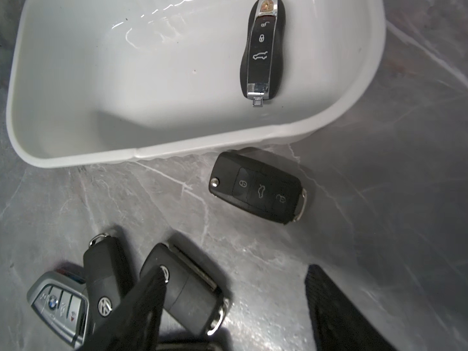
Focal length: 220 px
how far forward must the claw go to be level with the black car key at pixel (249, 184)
64 millimeters
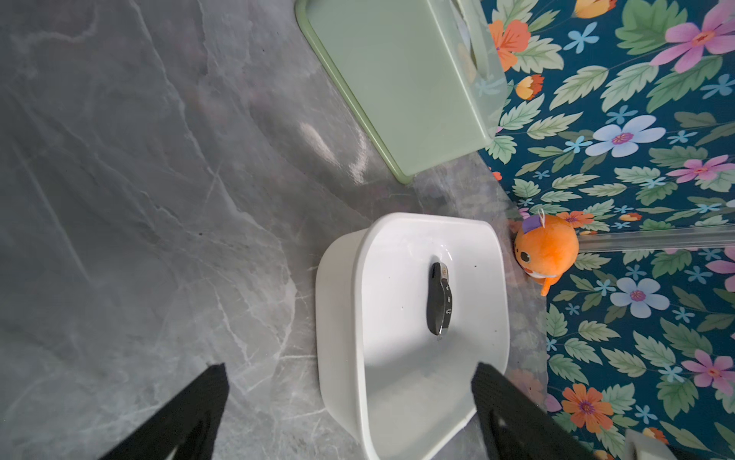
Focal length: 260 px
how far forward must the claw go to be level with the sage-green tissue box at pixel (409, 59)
177 millimeters
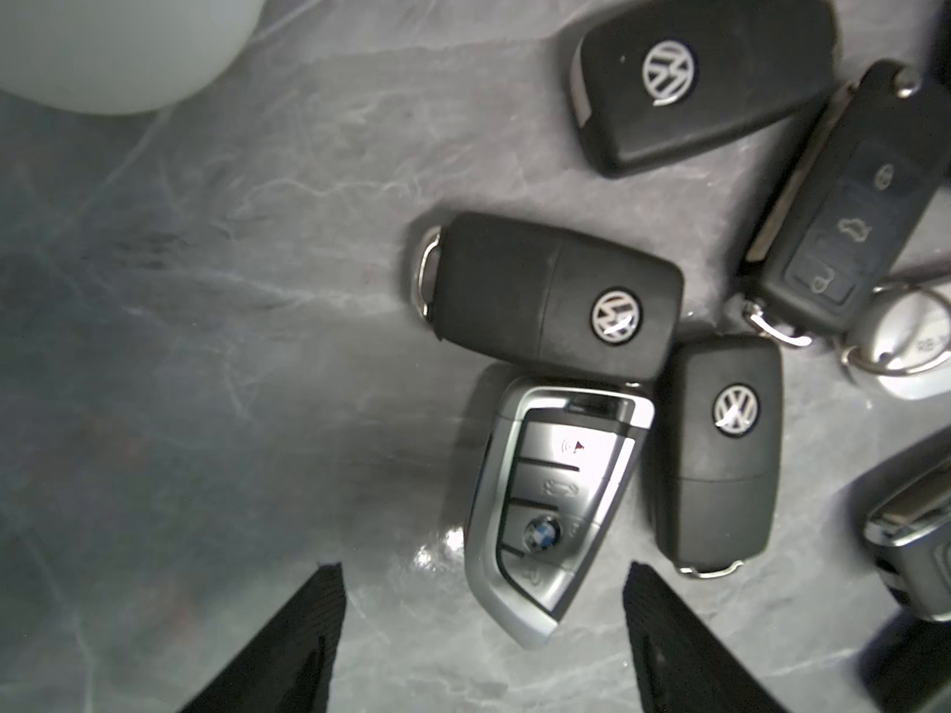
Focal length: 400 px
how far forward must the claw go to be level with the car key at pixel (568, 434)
22 millimeters
